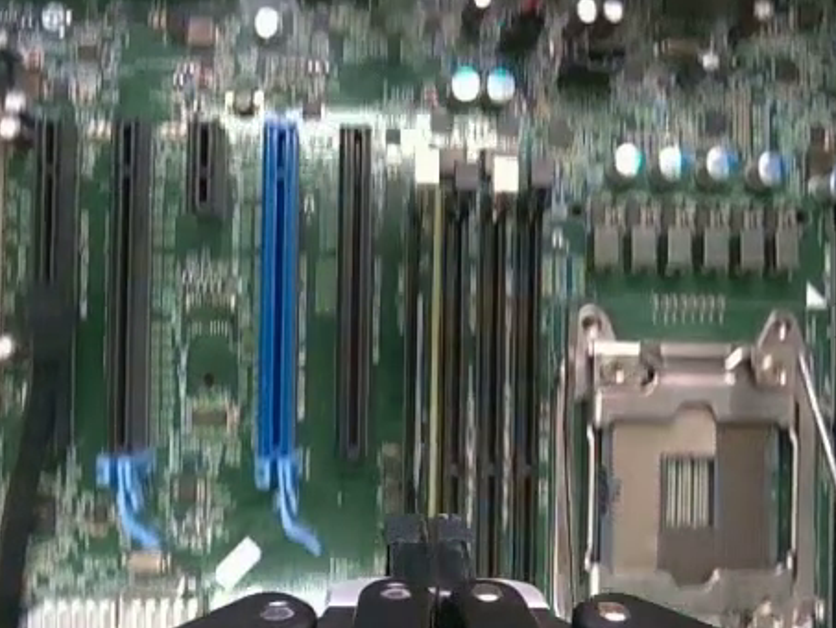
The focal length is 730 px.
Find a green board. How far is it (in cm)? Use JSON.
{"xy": [349, 87], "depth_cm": 20.5}
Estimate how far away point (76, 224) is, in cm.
19.9
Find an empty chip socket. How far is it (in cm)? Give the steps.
Pixel: (691, 481)
Endpoints: (587, 466), (810, 462)
Span in pixels = sqrt((810 - 587)**2 + (466 - 462)**2) = 223 px
Real span ~ 6.5 cm
Depth = focal length * real span / span in pixels = 730 * 6.5 / 223 = 21.3 cm
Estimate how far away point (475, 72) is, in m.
0.21
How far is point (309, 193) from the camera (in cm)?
20.3
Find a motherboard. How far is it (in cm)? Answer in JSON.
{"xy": [222, 327], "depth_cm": 20.2}
